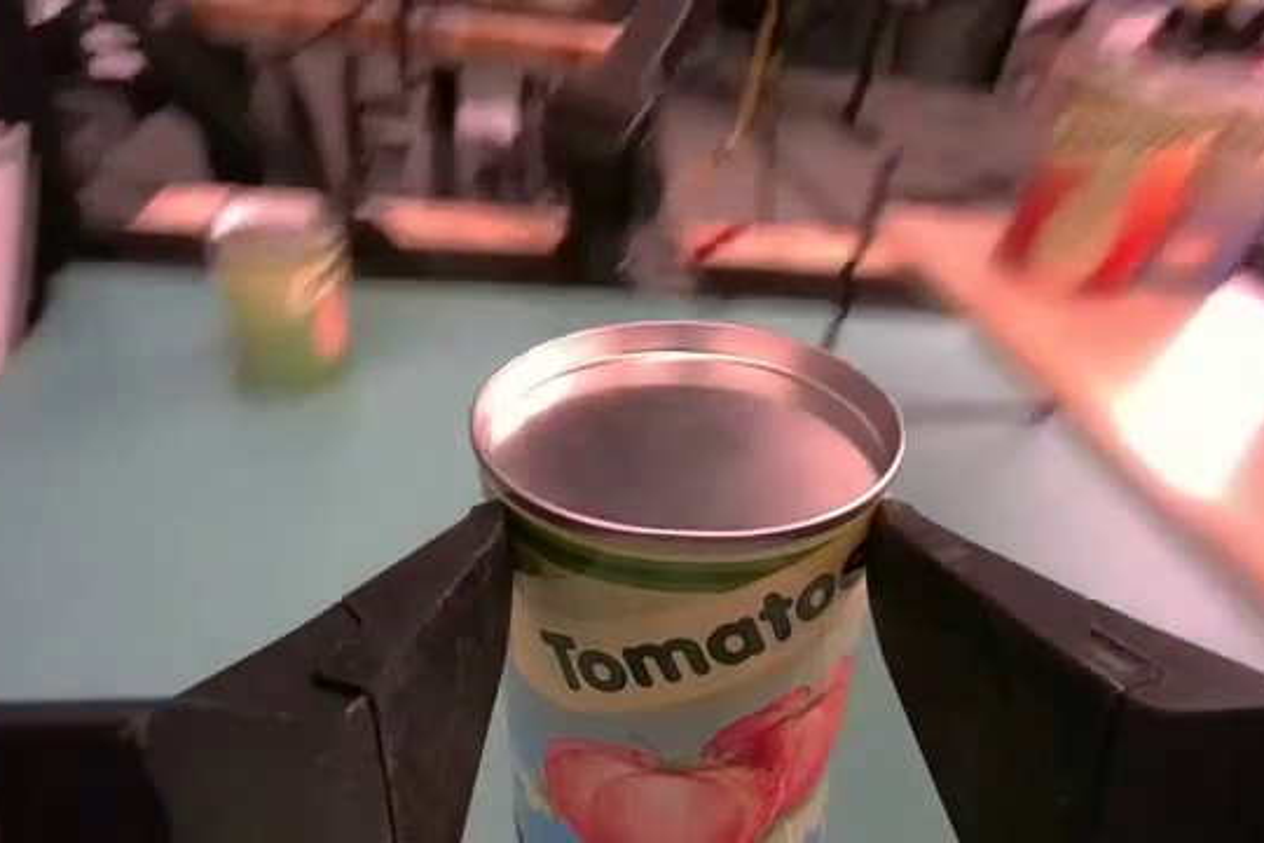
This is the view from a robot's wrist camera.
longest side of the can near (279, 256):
11.3 cm
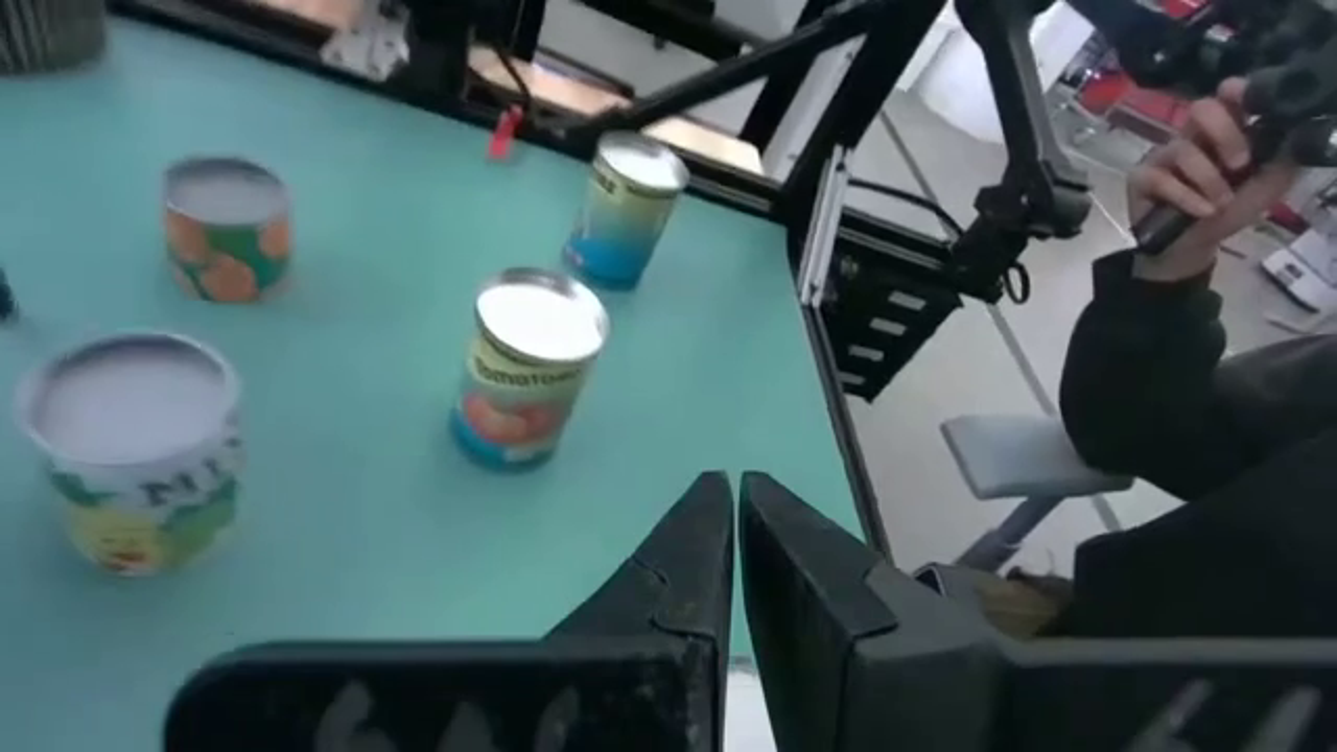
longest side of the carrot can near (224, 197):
8.2 cm
